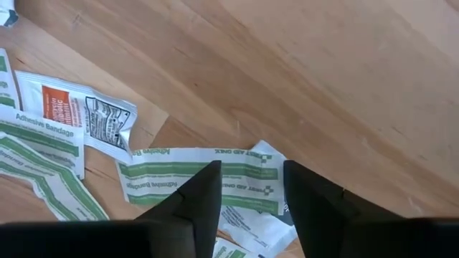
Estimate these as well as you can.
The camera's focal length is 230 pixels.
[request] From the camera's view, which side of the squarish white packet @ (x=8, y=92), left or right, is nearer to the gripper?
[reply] Right
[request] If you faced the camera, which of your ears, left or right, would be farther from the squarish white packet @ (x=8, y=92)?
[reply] Left
